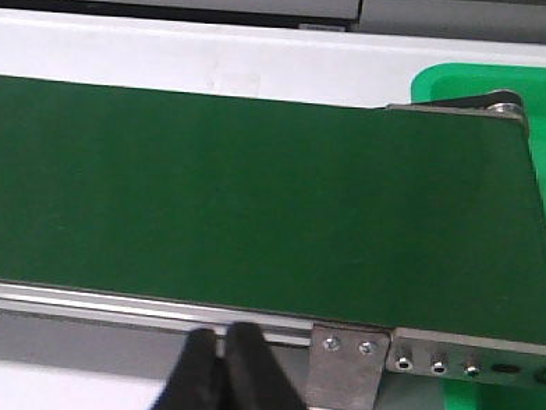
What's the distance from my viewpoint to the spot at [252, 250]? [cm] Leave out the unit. 32.2
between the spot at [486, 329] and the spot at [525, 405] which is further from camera spot at [525, 405]
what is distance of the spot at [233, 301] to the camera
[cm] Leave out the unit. 30.0
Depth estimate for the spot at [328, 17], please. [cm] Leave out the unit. 56.7
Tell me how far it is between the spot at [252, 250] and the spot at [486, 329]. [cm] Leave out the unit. 10.6
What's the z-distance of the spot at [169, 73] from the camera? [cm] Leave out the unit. 52.5
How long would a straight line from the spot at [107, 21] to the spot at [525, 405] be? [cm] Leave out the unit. 42.5
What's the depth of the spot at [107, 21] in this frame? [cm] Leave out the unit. 56.9
